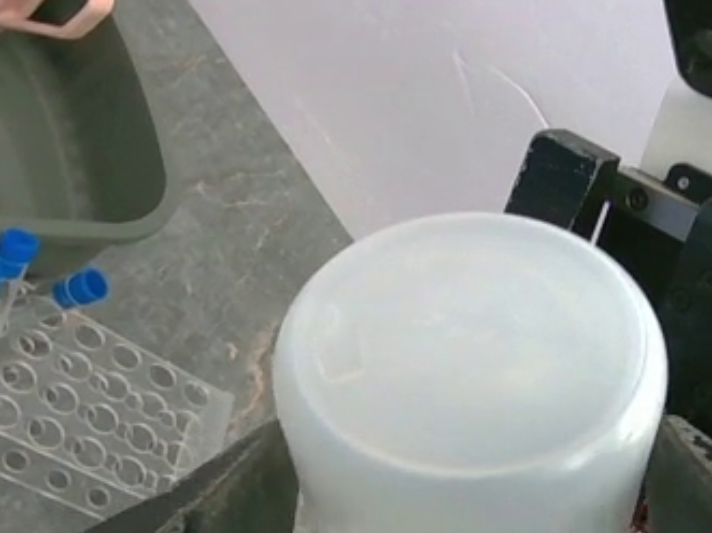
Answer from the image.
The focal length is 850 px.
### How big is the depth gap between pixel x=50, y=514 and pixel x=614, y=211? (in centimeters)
around 17 cm

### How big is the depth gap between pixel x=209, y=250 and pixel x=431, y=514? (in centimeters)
around 44 cm

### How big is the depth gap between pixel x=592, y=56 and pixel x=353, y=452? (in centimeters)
around 49 cm

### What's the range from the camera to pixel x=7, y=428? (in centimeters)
around 36 cm

